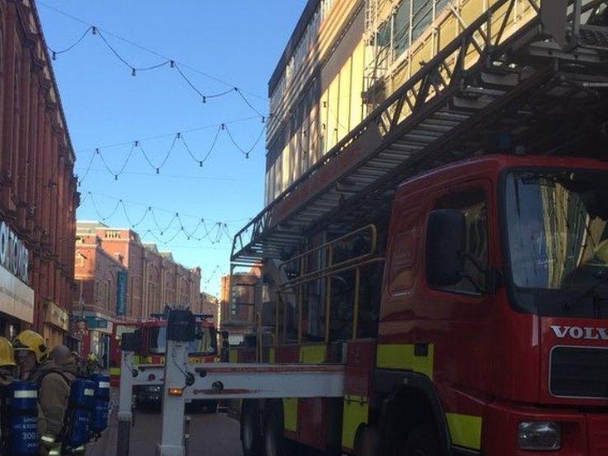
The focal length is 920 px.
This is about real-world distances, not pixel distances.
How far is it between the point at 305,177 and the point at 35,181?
2647cm

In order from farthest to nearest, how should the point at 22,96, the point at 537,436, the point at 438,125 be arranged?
1. the point at 22,96
2. the point at 438,125
3. the point at 537,436

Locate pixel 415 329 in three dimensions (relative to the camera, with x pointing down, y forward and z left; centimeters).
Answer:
(70, 636, -77)

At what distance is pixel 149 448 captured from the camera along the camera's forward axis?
15173 mm

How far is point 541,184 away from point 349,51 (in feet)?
76.0

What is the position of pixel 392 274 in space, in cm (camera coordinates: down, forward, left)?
(35, 690, -66)

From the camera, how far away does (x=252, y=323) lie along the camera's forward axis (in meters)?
13.7

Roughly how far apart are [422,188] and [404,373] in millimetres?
1322

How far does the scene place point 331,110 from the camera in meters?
30.2

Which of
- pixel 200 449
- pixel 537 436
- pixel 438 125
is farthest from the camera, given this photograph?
pixel 200 449

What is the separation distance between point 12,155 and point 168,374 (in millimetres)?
24315

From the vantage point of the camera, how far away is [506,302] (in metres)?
5.28

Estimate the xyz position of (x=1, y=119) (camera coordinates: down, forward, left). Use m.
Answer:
(-3.17, 26.44, 8.82)

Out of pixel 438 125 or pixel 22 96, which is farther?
pixel 22 96

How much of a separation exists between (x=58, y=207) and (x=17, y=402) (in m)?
43.0

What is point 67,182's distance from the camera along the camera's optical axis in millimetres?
54017

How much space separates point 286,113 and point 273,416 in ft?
99.2

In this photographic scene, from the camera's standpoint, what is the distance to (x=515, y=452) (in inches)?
200

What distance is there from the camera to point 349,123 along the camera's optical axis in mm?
27773

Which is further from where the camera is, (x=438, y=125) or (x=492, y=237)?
(x=438, y=125)

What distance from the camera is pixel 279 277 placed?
11200 mm

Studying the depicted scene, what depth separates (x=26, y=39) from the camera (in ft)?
105

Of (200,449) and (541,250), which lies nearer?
(541,250)
